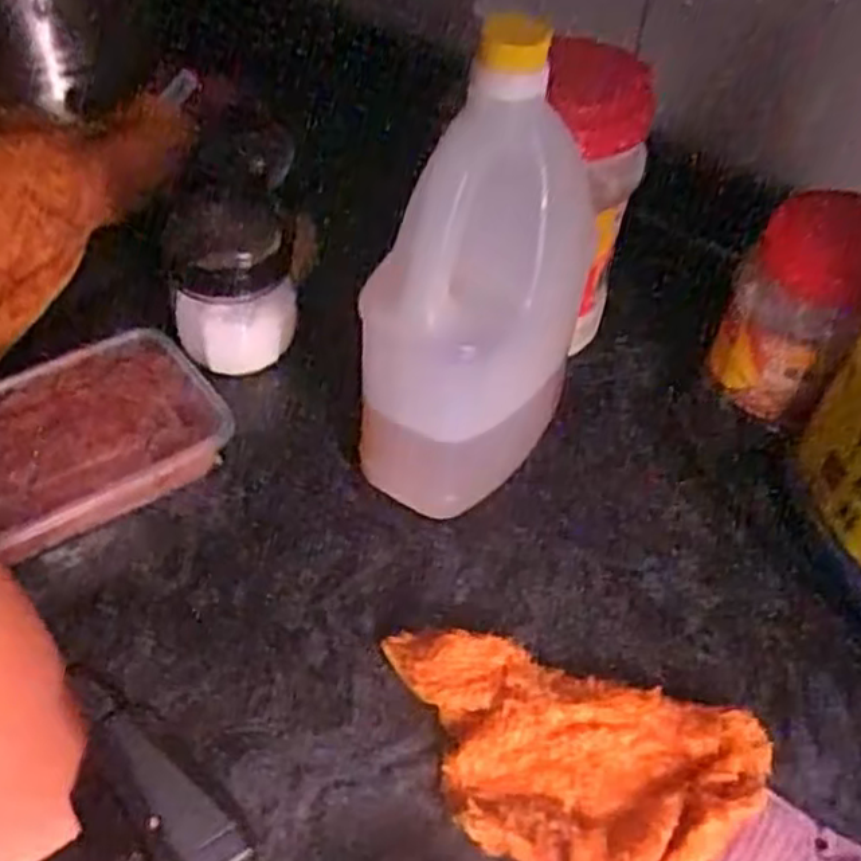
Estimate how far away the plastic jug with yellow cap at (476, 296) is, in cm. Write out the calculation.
Edges: (531, 15), (419, 513)
True size ~ 26.5 cm
Size in the image = sqrt((531 - 419)**2 + (513 - 15)**2) = 510 px
Focal length ~ 930 px
Depth = focal length * true size / size in the image = 930 * 26.5 / 510 = 48.3 cm
